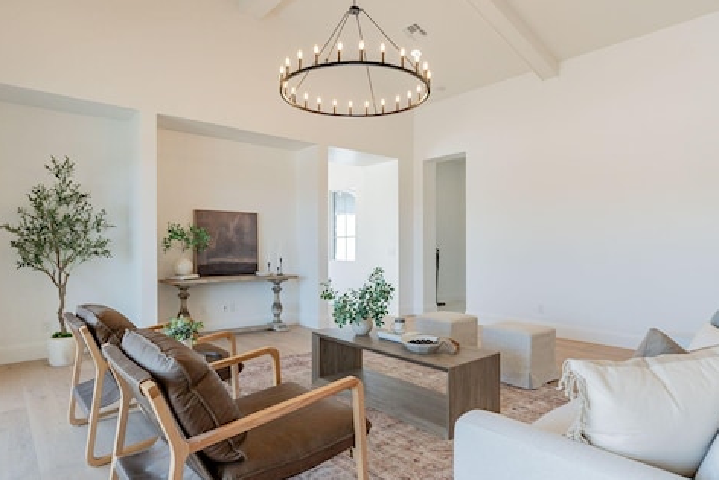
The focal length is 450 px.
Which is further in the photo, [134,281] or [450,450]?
[134,281]

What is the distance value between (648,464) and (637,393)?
176 millimetres

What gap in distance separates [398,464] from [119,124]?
4.73 meters

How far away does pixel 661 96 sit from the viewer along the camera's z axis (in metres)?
4.80

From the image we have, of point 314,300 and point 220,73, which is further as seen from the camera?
point 314,300

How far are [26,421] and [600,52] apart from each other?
6.52 metres

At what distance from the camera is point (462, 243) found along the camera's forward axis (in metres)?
9.18

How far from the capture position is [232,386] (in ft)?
10.8

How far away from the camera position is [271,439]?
1824mm

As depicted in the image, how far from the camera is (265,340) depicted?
5.61m

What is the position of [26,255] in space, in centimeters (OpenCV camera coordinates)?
(-320, 15, 435)

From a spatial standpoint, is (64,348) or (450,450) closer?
(450,450)

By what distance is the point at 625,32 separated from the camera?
494 cm

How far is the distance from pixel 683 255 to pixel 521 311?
197cm

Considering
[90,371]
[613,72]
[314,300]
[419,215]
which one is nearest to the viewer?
[90,371]

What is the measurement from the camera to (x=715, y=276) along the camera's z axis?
4477 millimetres

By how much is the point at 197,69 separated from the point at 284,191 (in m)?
2.03

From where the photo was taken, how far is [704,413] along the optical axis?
1150 mm

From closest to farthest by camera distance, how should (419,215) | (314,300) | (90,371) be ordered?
(90,371) → (314,300) → (419,215)

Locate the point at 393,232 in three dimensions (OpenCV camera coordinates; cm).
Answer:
(58, -12, 760)

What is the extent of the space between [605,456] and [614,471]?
5cm

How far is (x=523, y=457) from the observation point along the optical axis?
3.97 feet

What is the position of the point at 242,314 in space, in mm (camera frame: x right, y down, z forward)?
(-1608, 1037, 6219)
